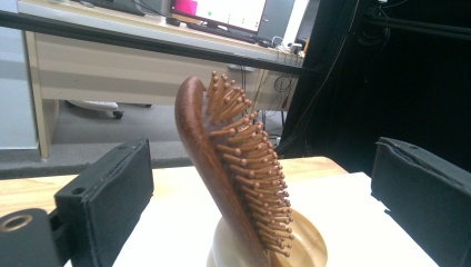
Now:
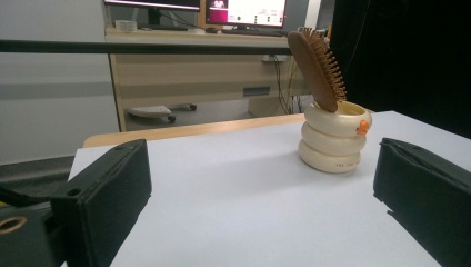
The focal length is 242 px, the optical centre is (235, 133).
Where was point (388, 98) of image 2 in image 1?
[355, 130]
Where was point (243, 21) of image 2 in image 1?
[214, 18]
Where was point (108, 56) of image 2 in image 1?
[22, 28]
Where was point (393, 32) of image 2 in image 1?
[370, 62]
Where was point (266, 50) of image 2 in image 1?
[231, 58]
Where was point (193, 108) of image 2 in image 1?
[148, 105]
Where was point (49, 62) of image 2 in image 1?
out of view
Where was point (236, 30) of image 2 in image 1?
[203, 27]
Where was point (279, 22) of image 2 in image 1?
[254, 27]
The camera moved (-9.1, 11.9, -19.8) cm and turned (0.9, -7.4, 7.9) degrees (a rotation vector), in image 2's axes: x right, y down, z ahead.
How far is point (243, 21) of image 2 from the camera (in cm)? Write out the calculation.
Same point in image 1: (214, 18)
Lens distortion: small
Without the rotation = (214, 18) rotated by (-0.9, 7.4, -7.9) degrees = (230, 25)
Shift in x = 230 - 243 = -13 px
Pixels from centre = 230 - 235 = -5 px
Depth = (focal length · move right - pixels from centre · move ahead) / shift = (242 · (-9.1) - (-5) · (-19.8)) / (-13) = (-2202.2 - 99) / (-13) = -2301.2 / (-13) = 177.0 cm
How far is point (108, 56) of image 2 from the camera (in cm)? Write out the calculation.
Same point in image 1: (22, 28)
Lens distortion: small
Without the rotation = (22, 28) rotated by (-0.9, 7.4, -7.9) degrees = (63, 68)
Shift in x = 63 - 108 = -45 px
Pixels from centre = 63 - 235 = -172 px
Depth = (focal length · move right - pixels from centre · move ahead) / shift = (242 · (-9.1) - (-172) · (-19.8)) / (-45) = (-2202.2 - 3405.6) / (-45) = -5607.8 / (-45) = 124.6 cm
